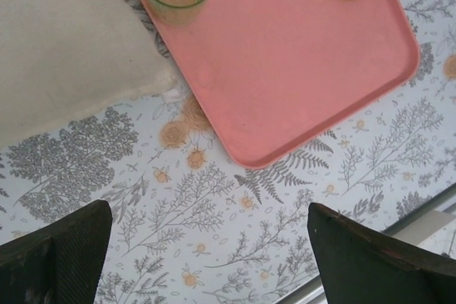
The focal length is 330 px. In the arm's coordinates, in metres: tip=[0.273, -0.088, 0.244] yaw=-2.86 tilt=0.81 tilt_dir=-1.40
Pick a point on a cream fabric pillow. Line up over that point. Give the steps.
Cream fabric pillow: at (45, 46)
Going straight down, the gripper lands at: (186, 170)
Error right in the picture ≈ -0.112 m
Error up in the picture ≈ 0.103 m
Picture right, in the arm's axes = (cos(yaw), sin(yaw)) = (cos(-2.86), sin(-2.86)) = (-0.961, -0.278)
Picture up, in the arm's axes = (-sin(yaw), cos(yaw)) = (0.278, -0.961)
Move = error right · picture right + error up · picture up = -0.112 · (-0.961, -0.278) + 0.103 · (0.278, -0.961) = (0.136, -0.068) m
New position = tip + move = (0.273, -0.088) + (0.136, -0.068) = (0.409, -0.156) m
Length of the move = √(0.136² + (-0.068)²) = 0.152 m
Lined up already (within 0.02 m)? 0.152 ≥ 0.02, so no
